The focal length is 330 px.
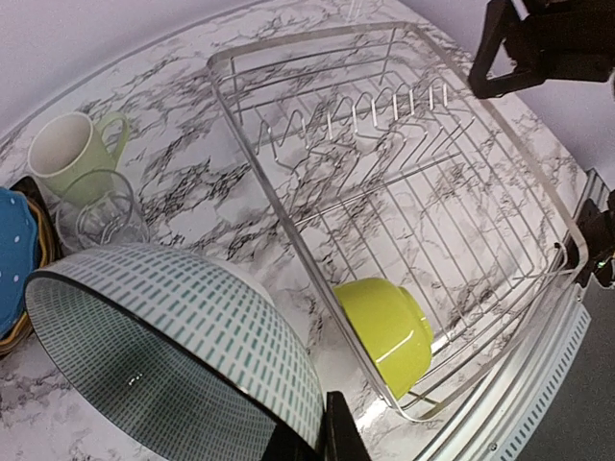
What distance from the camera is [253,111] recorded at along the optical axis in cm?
41.5

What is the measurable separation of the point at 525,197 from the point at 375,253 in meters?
0.294

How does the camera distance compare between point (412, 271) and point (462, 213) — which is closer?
point (412, 271)

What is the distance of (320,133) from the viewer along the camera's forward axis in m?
0.418

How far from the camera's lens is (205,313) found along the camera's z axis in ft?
0.220

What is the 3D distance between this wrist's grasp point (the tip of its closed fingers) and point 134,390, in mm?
83

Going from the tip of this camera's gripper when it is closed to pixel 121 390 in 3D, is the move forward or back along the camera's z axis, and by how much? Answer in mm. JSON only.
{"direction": "forward", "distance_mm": 19}

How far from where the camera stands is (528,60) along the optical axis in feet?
0.523

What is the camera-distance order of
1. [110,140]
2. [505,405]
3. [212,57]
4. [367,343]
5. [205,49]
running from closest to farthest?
1. [367,343]
2. [212,57]
3. [505,405]
4. [110,140]
5. [205,49]

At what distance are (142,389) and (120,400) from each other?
0.012 m

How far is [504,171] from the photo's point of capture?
457mm

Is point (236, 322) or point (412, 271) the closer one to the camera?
point (236, 322)

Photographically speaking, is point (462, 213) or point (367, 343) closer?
point (367, 343)

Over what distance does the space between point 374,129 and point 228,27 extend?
1.071 ft

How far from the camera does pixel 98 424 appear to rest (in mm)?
252

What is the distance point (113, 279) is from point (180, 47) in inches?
21.08

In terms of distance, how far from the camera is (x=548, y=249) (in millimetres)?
419

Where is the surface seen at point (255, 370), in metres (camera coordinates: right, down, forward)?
(-0.012, 0.028, 0.065)

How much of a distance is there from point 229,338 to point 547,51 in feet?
0.807

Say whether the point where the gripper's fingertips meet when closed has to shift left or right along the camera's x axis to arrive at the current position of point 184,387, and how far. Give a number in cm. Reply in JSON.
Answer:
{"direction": "left", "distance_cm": 5.9}

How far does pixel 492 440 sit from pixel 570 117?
0.626 meters

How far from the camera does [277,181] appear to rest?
38.2 centimetres

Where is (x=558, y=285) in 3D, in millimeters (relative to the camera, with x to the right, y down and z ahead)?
(378, 75, 399)

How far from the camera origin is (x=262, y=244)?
0.352m

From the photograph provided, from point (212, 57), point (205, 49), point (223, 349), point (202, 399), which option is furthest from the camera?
point (205, 49)

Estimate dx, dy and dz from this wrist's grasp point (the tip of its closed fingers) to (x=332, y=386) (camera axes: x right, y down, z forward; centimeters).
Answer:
(1.8, 10.0, 21.6)

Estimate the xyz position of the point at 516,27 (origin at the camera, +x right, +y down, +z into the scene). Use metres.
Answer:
(0.129, -0.134, 0.149)
